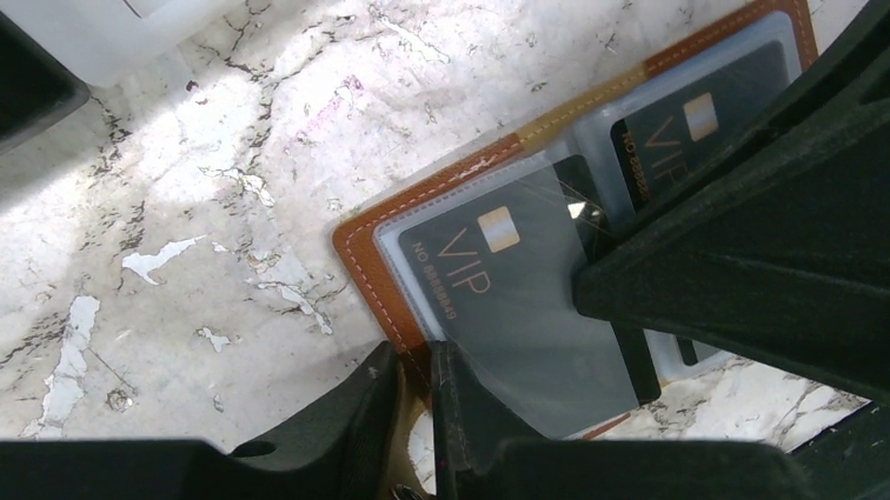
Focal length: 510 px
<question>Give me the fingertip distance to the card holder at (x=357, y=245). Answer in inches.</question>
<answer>1.4 inches</answer>
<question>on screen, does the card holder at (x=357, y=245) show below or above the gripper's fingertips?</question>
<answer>above</answer>
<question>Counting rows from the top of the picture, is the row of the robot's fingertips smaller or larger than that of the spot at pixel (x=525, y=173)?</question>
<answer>larger</answer>
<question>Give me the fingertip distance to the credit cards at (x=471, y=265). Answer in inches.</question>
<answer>1.2 inches</answer>
